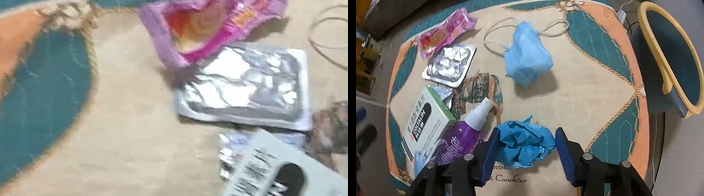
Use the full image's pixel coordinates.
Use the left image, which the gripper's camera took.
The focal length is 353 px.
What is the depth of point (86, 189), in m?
0.213
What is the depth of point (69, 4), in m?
0.269
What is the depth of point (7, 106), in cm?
23.3
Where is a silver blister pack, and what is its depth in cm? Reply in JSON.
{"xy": [244, 88], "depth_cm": 24.2}
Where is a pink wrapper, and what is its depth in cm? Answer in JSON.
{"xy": [215, 14], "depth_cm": 25.6}
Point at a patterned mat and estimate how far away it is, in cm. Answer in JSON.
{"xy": [50, 100], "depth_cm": 23.9}
